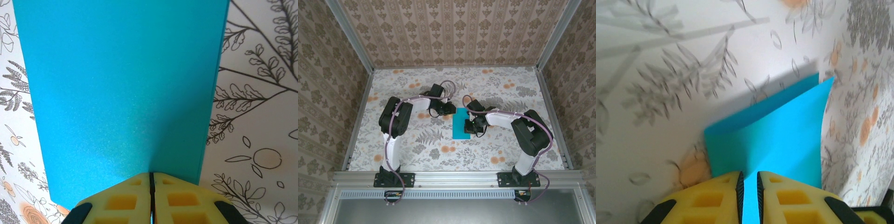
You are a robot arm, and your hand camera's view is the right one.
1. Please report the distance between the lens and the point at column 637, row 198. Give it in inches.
Looks like 2.5 inches.
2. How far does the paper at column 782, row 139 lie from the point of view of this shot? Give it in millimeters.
The depth is 118 millimeters.
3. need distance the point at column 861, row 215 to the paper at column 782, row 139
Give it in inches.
They're about 4.7 inches apart.
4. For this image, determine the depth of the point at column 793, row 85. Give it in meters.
Somewhere near 0.117 meters.
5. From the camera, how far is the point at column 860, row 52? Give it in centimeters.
Roughly 18.7 centimeters.
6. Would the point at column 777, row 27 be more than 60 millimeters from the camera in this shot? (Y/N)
Y
